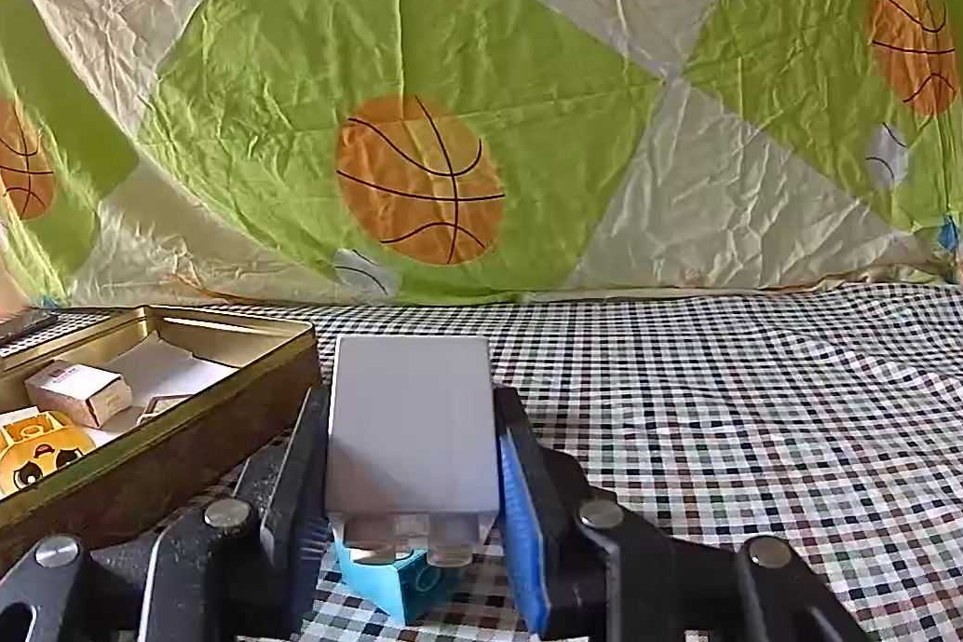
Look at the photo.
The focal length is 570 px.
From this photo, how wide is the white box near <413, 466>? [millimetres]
31 millimetres.
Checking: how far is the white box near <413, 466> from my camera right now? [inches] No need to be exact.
4 inches.
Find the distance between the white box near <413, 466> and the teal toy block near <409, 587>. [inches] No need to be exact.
5 inches.
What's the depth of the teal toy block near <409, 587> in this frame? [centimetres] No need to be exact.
18 centimetres.
